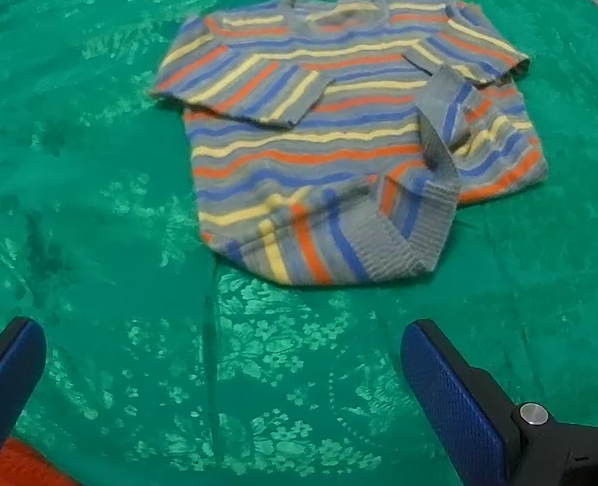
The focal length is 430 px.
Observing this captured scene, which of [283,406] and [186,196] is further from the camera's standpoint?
[186,196]

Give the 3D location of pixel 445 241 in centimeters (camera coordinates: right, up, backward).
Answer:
(10.9, -0.1, -30.2)

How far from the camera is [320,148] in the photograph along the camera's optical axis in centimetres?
37.3

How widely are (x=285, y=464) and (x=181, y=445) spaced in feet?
0.230

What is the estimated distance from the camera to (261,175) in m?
0.356

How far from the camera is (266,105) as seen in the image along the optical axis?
40.7 centimetres

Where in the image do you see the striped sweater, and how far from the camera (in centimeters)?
(355, 142), 37.6 centimeters

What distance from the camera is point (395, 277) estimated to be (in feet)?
0.992

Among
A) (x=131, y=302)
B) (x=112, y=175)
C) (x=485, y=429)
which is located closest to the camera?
(x=485, y=429)

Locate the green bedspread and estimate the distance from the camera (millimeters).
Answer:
[89, 170], 383 millimeters

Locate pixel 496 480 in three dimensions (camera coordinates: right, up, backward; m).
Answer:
(0.041, -0.047, -0.069)

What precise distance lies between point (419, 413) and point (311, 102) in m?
0.300

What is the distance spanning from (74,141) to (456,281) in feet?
1.315

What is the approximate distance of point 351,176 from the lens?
1.134 ft

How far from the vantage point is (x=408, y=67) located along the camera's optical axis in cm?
44.6

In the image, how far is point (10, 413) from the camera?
7.7 cm

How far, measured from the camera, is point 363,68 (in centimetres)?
44.9

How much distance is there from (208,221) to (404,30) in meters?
0.360

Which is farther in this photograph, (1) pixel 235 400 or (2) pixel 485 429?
(1) pixel 235 400
